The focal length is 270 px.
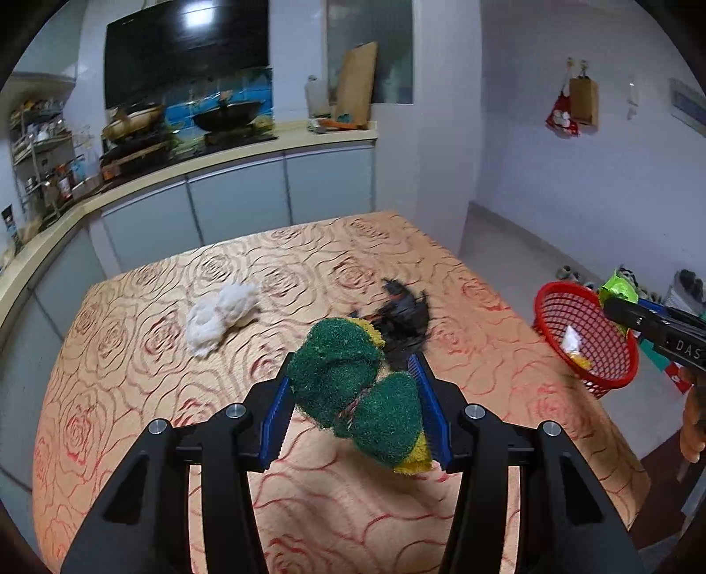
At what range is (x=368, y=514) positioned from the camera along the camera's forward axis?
142 mm

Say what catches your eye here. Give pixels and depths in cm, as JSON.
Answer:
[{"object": "white crumpled tissue", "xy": [220, 318], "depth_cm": 26.0}, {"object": "black crumpled bag", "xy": [404, 318], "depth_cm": 21.2}, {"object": "kitchen counter", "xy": [220, 154], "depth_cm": 76.1}, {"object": "basket", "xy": [582, 335], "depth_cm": 35.4}, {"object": "rose-patterned table", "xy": [176, 353], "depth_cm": 25.1}]

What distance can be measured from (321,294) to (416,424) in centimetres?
25.2

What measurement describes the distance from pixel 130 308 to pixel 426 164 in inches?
36.98

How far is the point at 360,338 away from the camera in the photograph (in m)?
0.10

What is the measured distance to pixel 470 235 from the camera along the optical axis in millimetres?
1911

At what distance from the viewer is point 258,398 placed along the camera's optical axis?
83 mm

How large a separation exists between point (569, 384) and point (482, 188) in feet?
7.74

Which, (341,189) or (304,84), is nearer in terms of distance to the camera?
(341,189)

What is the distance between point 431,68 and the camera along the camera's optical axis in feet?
2.09

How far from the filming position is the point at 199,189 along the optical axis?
78.9 centimetres

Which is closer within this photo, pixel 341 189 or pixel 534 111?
pixel 341 189

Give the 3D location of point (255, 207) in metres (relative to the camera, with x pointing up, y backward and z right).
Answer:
(0.318, -0.931, -0.361)

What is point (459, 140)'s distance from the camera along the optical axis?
0.85 m

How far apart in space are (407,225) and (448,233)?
733mm

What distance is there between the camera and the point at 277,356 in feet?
0.83

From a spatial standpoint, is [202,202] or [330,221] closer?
[330,221]

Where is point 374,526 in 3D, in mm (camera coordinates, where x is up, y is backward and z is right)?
(-158, -134, 15)
